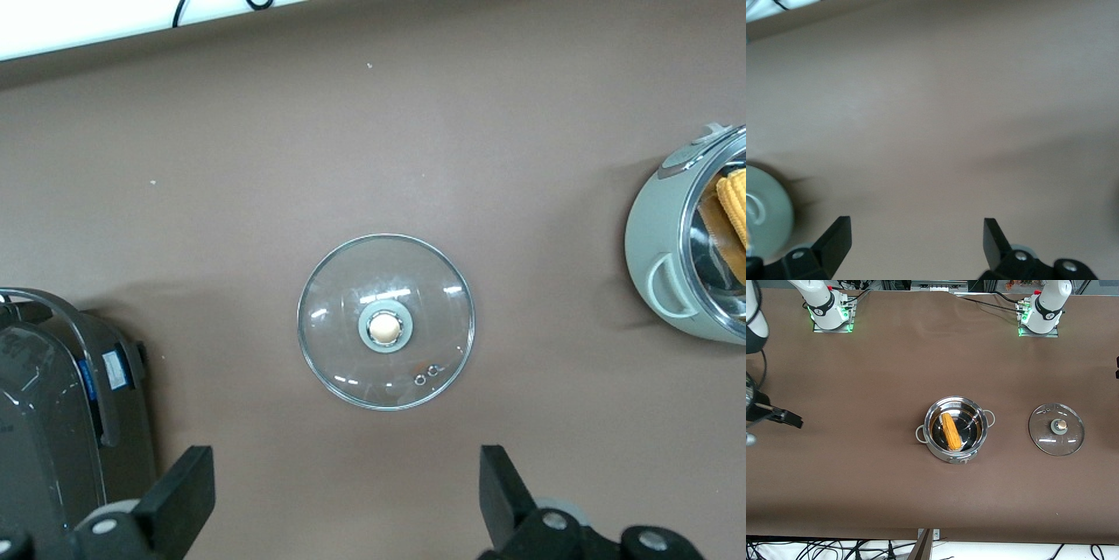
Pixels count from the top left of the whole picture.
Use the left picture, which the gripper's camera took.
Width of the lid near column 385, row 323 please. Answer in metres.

0.239 m

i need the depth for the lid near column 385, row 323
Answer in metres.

0.555 m

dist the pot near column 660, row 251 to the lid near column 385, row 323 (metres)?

0.322 m

